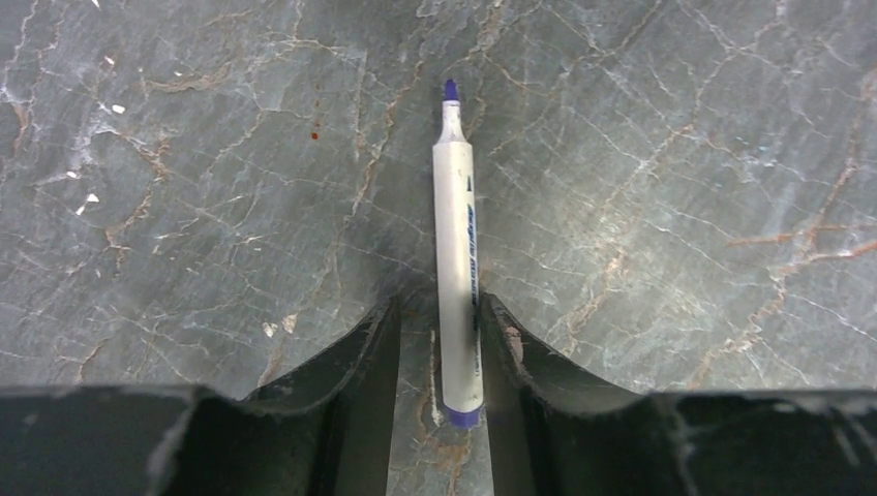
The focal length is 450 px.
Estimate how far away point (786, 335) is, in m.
0.15
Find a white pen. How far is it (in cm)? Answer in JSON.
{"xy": [454, 238], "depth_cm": 14.5}
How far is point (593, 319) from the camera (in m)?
0.15
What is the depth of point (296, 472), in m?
0.05
